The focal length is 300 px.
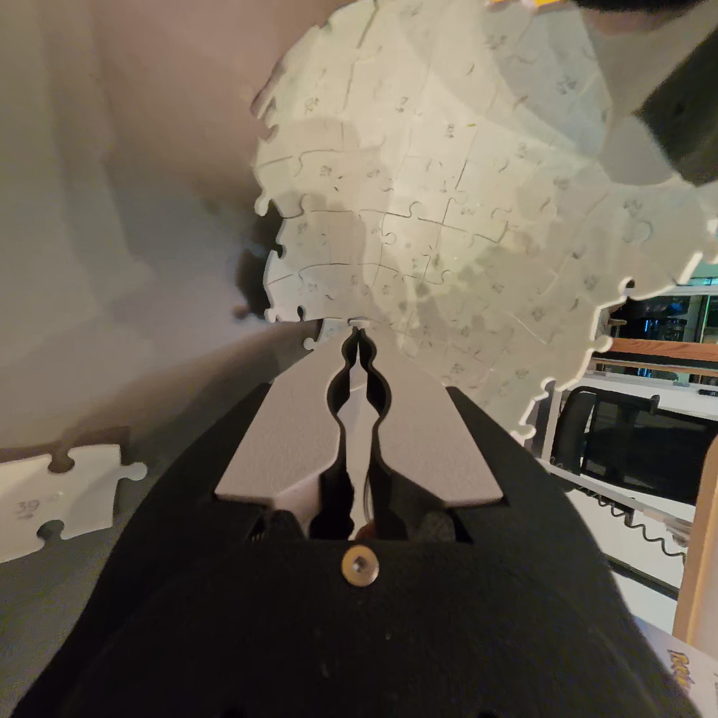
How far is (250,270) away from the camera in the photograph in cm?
12.1

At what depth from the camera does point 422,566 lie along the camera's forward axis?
0.162ft

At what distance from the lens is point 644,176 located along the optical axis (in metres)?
0.058

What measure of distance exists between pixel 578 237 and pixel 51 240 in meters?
0.167

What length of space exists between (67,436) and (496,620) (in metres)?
0.116

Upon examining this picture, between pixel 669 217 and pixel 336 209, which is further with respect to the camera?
pixel 336 209

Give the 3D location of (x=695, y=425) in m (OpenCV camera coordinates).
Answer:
(1.651, 0.328, 1.480)

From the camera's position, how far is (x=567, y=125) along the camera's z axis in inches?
3.67

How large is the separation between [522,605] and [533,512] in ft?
0.067

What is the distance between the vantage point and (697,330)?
477.3cm

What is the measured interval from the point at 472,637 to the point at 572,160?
0.439 feet

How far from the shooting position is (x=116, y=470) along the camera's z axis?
9.6 cm

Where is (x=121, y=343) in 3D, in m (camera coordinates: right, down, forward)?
(-0.075, -0.005, 0.095)

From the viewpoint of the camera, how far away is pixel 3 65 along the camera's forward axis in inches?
2.87

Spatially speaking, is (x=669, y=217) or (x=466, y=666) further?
(x=669, y=217)

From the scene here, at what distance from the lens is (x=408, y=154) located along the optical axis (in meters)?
0.116

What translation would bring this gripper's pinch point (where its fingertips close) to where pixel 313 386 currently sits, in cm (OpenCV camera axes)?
(-1.5, 2.3, -5.8)

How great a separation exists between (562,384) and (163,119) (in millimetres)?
164

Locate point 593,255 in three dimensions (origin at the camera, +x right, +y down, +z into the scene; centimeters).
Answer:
(8.4, -3.7, 10.8)

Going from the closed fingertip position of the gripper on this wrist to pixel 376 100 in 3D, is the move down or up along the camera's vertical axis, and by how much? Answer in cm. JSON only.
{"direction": "up", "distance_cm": 6.7}

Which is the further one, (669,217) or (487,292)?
(487,292)

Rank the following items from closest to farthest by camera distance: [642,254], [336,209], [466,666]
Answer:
[466,666], [642,254], [336,209]

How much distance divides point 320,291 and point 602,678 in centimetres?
12.8

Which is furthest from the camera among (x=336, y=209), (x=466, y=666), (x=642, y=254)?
(x=336, y=209)

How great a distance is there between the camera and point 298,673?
39mm

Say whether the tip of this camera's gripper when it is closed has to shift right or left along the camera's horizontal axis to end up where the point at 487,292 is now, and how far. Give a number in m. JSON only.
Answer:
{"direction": "right", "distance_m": 0.058}

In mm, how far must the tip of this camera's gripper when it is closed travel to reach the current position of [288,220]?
60
